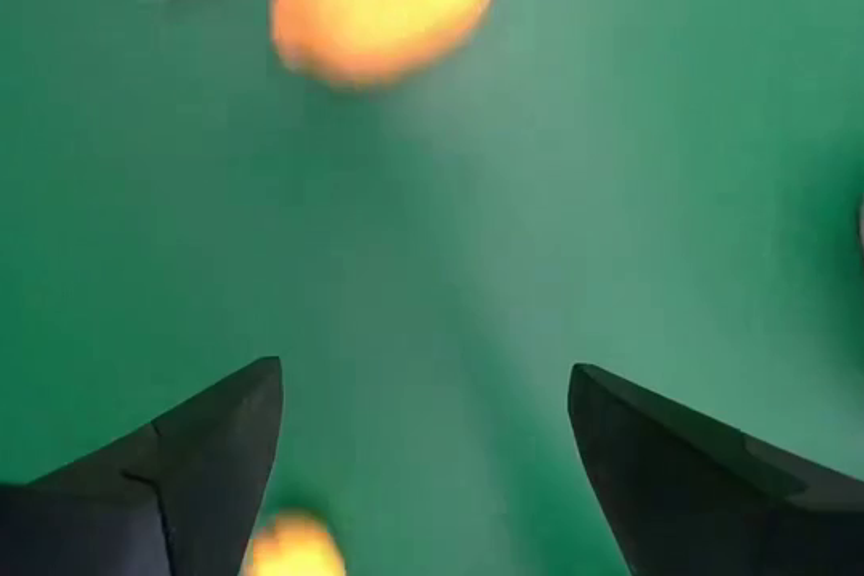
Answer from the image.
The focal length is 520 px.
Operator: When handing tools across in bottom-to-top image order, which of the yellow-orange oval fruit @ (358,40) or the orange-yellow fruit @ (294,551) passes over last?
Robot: the yellow-orange oval fruit
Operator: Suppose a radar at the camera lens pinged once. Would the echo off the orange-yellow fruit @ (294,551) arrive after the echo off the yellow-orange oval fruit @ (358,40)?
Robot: yes
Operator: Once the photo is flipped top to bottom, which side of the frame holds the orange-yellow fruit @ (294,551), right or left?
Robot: left
